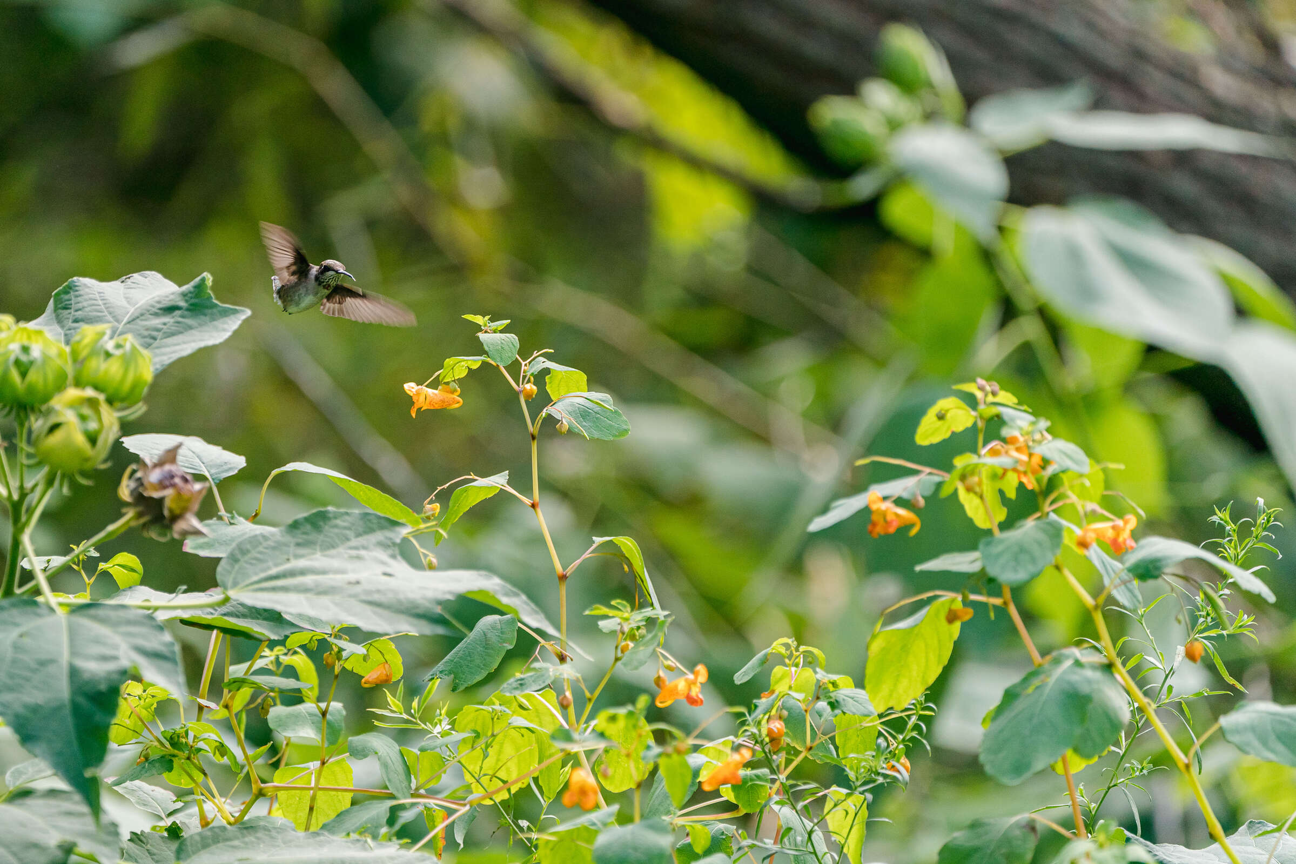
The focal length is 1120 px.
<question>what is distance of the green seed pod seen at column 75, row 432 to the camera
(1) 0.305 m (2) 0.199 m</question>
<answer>1</answer>
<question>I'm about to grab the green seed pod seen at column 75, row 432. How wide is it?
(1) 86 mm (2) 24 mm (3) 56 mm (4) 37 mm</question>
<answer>2</answer>
